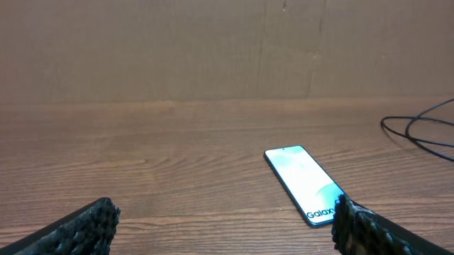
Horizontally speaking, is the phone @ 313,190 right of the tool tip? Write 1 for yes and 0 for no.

1

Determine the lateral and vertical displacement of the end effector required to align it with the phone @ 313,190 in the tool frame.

right: 122 mm / down: 151 mm

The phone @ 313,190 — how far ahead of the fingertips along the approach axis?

184 mm

